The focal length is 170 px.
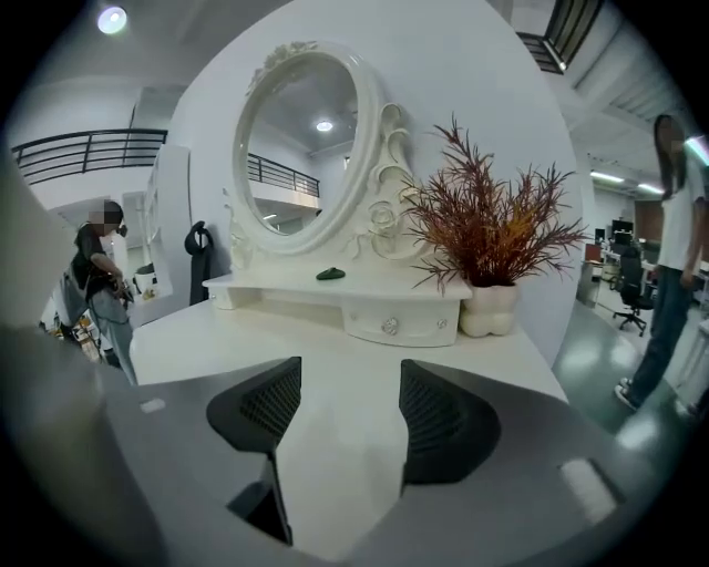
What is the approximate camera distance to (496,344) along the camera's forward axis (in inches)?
7.27

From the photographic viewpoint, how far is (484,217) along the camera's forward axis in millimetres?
167

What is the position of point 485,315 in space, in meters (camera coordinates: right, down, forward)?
(0.187, 0.049, 0.197)

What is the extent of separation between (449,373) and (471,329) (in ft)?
0.636

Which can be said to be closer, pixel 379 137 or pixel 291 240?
pixel 379 137

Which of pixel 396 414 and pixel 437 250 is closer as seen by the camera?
pixel 396 414

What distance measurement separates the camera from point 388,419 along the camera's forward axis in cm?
12.6

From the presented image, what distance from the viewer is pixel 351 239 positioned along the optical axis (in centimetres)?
34.0

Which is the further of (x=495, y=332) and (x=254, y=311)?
(x=254, y=311)

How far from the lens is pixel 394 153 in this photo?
0.257 meters

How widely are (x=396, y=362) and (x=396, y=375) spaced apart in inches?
0.90

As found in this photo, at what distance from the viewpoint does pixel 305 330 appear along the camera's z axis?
0.302 m

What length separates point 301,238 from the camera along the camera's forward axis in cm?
37.8

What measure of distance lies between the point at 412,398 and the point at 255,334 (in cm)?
32.1

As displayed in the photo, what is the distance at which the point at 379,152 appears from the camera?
0.264 meters

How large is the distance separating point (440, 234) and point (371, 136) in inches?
8.85

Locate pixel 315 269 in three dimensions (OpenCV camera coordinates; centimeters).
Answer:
(-9.2, -2.6, 39.6)

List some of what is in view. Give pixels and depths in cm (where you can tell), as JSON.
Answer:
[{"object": "white vase", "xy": [491, 311], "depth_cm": 19.3}, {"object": "small drawer", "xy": [392, 325], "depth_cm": 21.7}, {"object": "oval mirror", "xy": [300, 148]}, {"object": "dressing table", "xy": [222, 342], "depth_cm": 27.2}, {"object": "reddish dried plant", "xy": [486, 227], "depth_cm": 16.7}]
